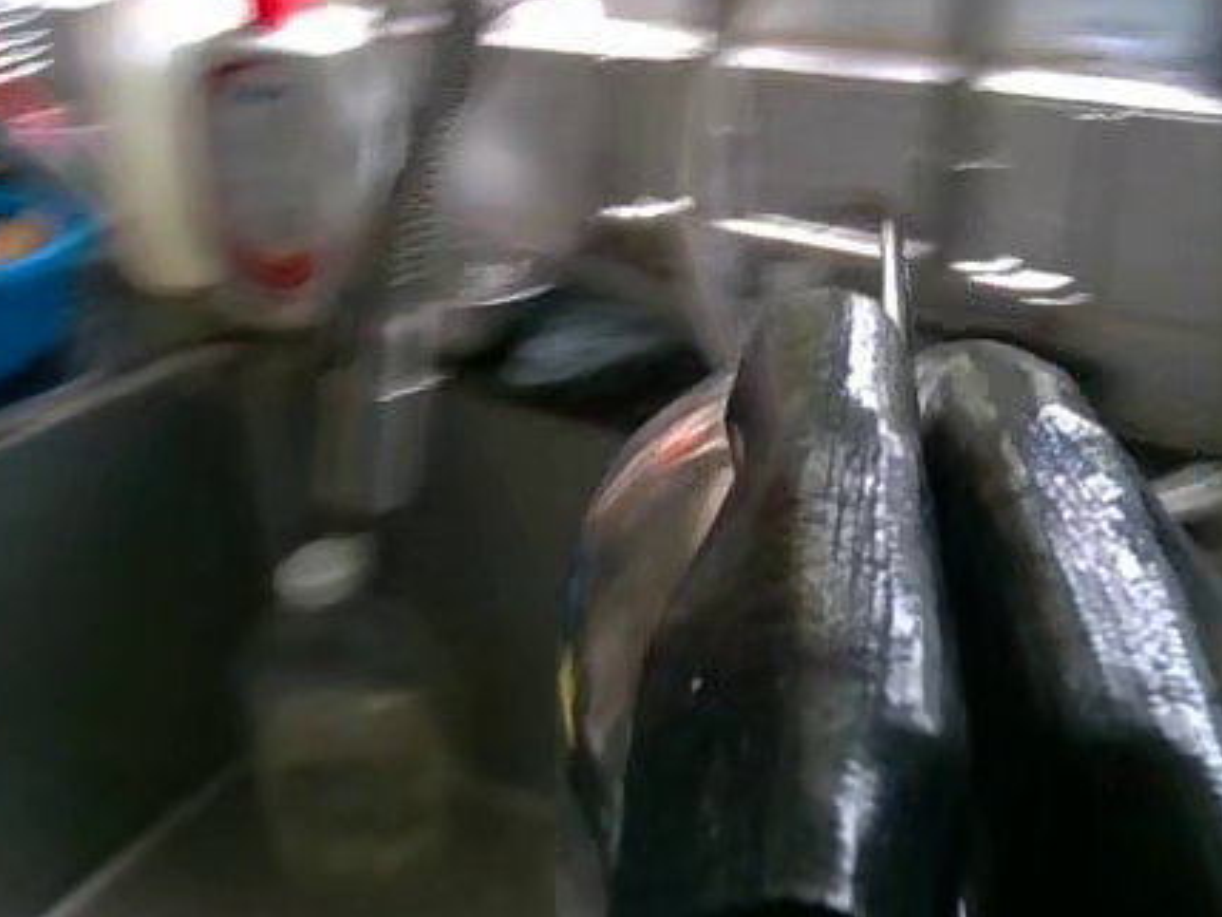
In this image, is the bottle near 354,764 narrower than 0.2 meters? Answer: yep
